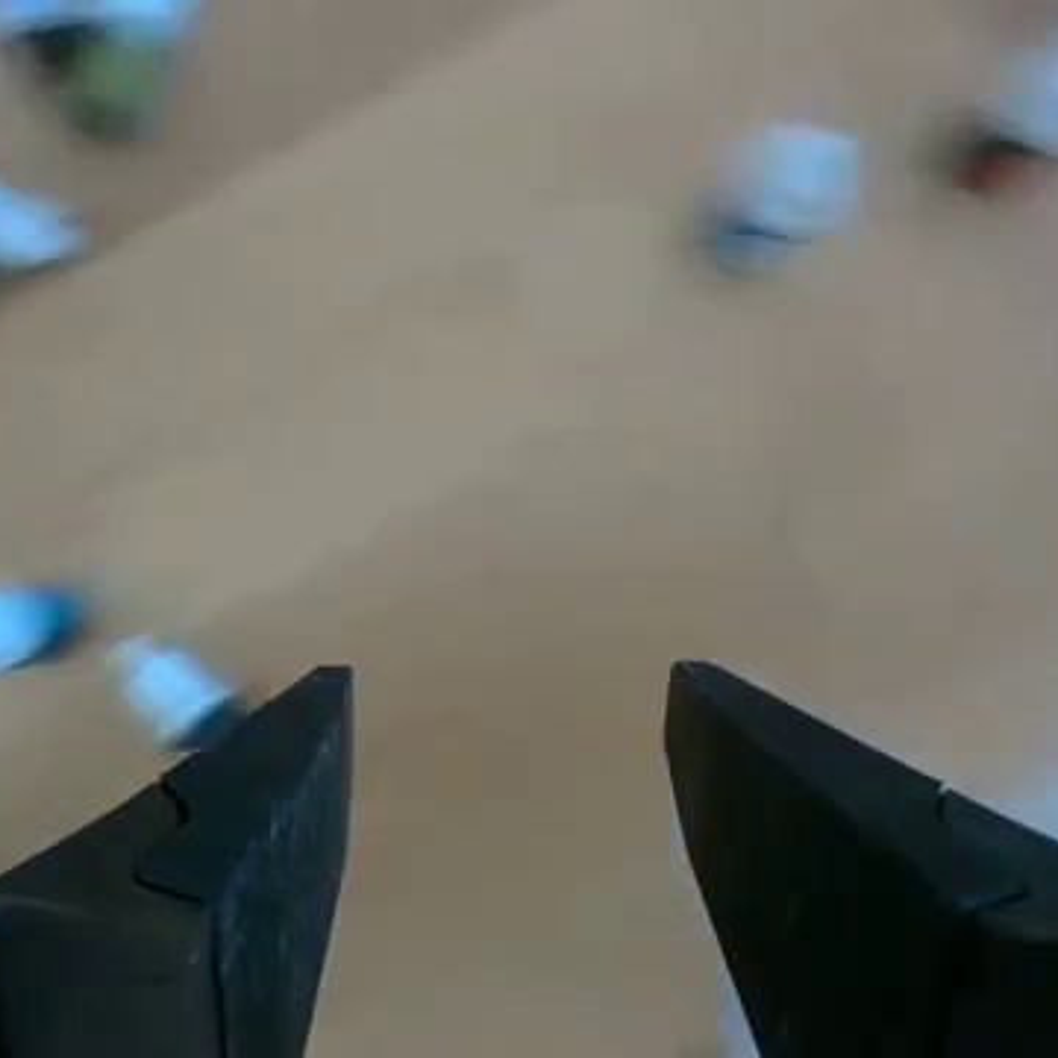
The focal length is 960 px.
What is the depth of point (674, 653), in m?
0.225
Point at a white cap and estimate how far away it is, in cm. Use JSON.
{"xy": [174, 692], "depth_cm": 22.5}
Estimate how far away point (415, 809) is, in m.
0.226
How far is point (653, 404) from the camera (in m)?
0.228
